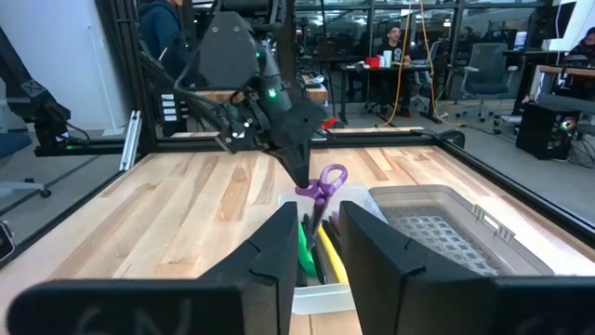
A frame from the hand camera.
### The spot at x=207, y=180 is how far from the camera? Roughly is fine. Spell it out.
sixty-one centimetres

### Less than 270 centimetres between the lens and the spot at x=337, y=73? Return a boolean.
false

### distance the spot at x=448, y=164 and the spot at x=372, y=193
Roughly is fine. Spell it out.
twenty-seven centimetres

